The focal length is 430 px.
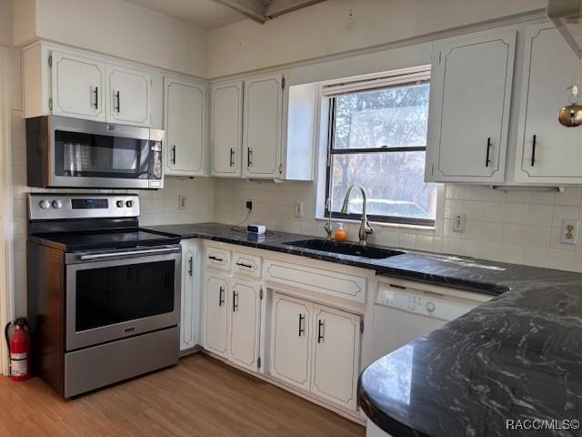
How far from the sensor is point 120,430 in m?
2.30

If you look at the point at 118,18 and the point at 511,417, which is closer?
the point at 511,417

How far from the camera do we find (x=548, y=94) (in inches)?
77.8

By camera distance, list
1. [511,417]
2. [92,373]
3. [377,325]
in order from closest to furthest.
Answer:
[511,417] < [377,325] < [92,373]

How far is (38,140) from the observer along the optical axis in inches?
106

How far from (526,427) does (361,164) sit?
103 inches

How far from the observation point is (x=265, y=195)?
3.62 m

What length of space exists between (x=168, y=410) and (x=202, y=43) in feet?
9.19

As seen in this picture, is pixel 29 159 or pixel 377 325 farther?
pixel 29 159

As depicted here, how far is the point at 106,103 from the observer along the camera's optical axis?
2947mm

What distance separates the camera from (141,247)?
2.78m

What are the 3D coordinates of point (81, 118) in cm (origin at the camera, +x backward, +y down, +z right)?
(-280, -65, -138)

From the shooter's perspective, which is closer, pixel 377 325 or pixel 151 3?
pixel 377 325

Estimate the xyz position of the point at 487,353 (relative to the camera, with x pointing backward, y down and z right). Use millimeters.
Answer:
(-986, 312, 455)

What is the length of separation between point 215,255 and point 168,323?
0.58 m

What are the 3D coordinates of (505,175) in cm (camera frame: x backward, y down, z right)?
(-213, -22, 107)

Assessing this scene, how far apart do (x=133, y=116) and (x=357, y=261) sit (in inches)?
78.3

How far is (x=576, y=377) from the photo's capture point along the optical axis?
884 millimetres

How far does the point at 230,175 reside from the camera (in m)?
3.51

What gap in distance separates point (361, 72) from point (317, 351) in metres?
1.75

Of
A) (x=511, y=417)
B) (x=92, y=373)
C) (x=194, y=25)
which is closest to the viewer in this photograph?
(x=511, y=417)

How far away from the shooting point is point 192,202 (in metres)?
3.87

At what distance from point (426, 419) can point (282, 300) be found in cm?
208
